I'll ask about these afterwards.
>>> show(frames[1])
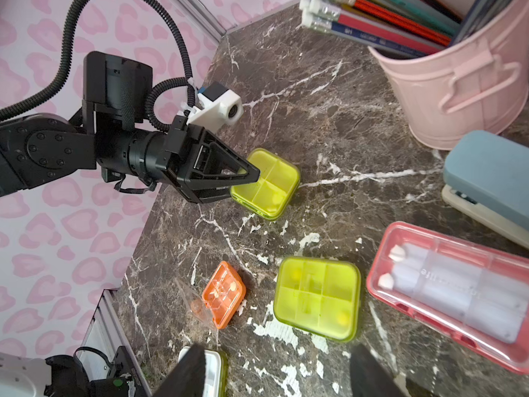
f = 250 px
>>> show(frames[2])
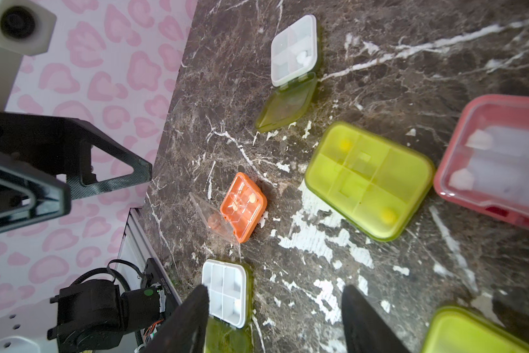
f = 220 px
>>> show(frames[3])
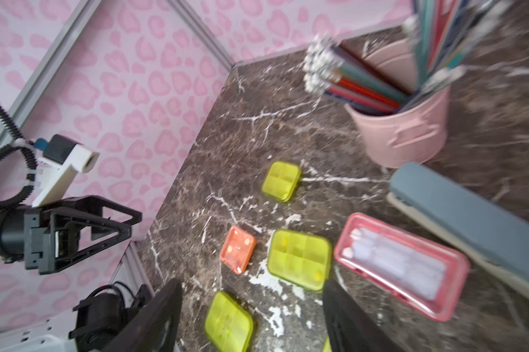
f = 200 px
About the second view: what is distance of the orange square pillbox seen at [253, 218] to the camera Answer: 26.6 cm, roughly.
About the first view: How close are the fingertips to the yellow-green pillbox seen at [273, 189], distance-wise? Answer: Roughly 22.8 cm.
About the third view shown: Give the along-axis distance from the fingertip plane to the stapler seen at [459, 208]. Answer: Approx. 8.8 cm.
